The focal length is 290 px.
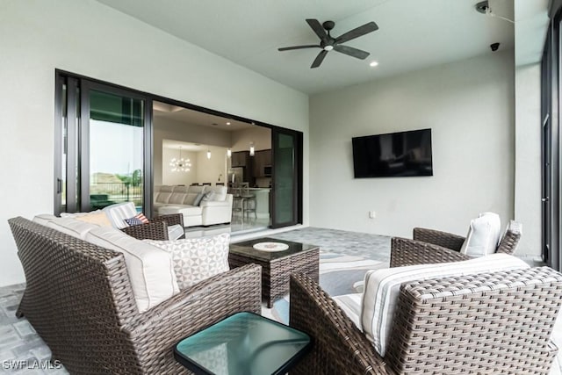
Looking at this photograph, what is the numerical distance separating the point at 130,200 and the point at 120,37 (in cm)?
202

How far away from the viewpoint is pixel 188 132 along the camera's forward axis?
8.87 m

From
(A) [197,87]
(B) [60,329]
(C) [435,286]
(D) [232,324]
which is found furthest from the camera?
(A) [197,87]

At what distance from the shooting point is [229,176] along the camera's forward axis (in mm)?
10898

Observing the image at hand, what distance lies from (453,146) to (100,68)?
17.3 feet

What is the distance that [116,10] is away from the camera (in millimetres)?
3484

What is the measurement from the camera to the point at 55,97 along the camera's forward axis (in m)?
3.02

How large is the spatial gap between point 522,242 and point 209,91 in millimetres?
5019

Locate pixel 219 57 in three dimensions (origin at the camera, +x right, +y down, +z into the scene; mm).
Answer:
(-1007, -2143, 4742)

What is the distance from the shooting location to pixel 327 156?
21.0 ft

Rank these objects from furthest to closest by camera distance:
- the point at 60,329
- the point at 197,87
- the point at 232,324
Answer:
the point at 197,87 → the point at 60,329 → the point at 232,324

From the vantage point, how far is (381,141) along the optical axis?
18.2ft

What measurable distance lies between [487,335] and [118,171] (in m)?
3.88

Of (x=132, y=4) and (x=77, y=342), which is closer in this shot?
(x=77, y=342)

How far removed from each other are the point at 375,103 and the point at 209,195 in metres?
4.22

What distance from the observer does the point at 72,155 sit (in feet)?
10.3

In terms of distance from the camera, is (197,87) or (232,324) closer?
(232,324)

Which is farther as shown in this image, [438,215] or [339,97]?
[339,97]

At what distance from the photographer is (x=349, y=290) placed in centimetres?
262

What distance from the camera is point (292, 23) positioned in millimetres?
3727

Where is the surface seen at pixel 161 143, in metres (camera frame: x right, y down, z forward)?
(-3.59, -1.32, 8.62)

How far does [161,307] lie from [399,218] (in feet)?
16.7

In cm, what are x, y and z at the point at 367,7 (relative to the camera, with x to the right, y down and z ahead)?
(102, -212, 339)
